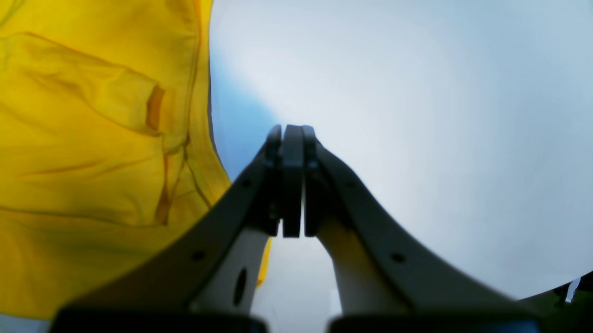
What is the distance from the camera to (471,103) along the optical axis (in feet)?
0.66

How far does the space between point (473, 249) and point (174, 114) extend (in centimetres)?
26.6

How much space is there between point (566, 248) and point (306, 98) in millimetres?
274

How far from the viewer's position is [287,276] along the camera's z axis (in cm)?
20.2

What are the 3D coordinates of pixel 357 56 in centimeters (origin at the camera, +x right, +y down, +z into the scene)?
(4.4, -8.1, 18.7)

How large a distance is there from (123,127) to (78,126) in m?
0.03

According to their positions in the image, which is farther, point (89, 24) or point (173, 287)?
point (89, 24)

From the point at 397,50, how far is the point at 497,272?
211 mm

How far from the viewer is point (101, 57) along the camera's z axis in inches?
6.66

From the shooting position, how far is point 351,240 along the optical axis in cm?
6.9

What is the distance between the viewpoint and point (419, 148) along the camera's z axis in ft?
0.66

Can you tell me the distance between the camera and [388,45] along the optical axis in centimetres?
18.8

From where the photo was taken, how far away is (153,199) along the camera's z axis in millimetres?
182

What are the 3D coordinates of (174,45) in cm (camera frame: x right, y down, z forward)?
(-8.3, -8.3, 17.2)

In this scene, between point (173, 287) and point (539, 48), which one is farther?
point (539, 48)

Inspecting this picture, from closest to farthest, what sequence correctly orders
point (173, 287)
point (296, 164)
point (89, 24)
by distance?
point (173, 287) < point (296, 164) < point (89, 24)

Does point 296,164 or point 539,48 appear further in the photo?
point 539,48

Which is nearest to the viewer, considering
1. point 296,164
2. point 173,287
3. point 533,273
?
point 173,287

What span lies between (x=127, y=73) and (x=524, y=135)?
310 millimetres

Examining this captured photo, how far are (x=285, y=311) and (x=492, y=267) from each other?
7.29 inches

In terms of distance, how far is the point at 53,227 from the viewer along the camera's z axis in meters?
0.18

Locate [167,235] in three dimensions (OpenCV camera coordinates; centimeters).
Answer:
(-9.6, 5.1, 18.7)

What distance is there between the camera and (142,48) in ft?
0.56
